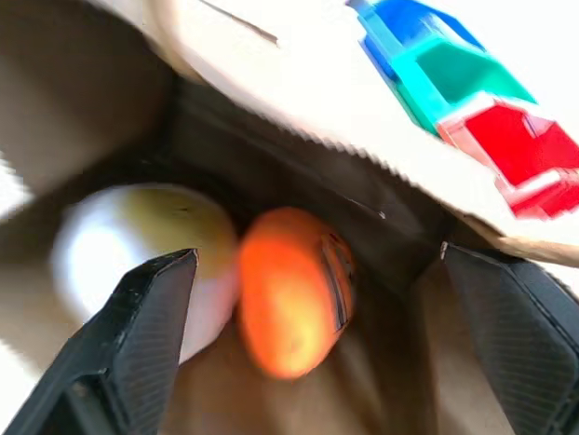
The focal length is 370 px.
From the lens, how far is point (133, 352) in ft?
0.20

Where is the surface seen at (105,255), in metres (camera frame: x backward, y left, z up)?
(-0.132, 0.067, -0.014)

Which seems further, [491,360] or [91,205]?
[91,205]

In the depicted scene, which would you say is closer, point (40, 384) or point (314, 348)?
point (40, 384)

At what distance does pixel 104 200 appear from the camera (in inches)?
5.51

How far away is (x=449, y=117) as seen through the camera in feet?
1.36

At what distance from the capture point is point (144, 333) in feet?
0.22

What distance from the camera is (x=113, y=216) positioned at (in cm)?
13.8

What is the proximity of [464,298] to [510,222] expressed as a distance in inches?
0.81

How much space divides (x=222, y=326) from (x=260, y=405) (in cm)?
3.4

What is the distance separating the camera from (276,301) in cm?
14.8

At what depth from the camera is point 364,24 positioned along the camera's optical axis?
0.54m

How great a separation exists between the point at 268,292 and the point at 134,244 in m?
0.06

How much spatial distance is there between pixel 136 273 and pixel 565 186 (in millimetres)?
405

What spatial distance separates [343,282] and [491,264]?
86 mm

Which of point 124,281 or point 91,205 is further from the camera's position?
point 91,205

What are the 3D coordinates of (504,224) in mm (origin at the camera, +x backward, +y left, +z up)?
(-80, -47, -1)

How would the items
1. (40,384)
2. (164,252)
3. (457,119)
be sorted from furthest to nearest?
(457,119) → (164,252) → (40,384)

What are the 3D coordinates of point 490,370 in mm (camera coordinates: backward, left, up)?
(-77, -42, -32)

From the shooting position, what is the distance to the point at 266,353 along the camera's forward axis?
0.478ft

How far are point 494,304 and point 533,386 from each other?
0.02 m

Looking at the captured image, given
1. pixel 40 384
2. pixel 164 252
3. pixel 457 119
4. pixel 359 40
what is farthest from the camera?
pixel 359 40

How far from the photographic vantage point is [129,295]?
6.9 centimetres
